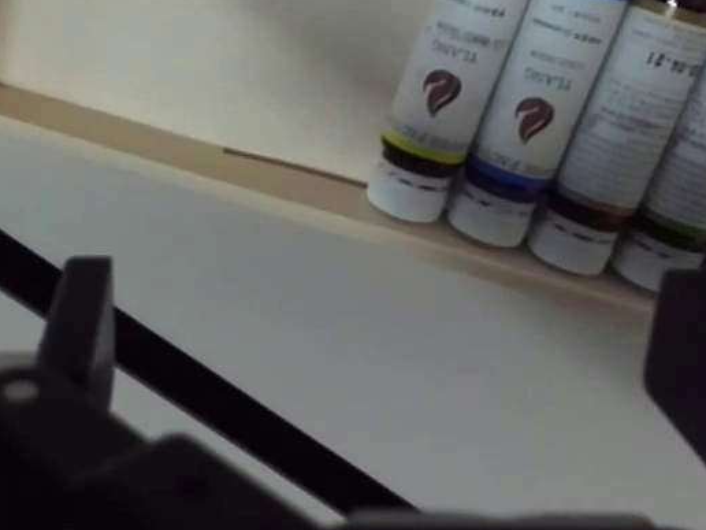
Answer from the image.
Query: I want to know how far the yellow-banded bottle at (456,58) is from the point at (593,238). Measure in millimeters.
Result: 64
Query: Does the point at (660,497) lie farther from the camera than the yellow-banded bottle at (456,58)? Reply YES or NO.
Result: YES
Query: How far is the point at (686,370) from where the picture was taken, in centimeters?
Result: 16.0
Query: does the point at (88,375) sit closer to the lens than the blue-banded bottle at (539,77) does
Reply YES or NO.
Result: YES
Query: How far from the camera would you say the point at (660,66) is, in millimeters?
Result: 267
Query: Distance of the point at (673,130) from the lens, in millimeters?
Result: 280
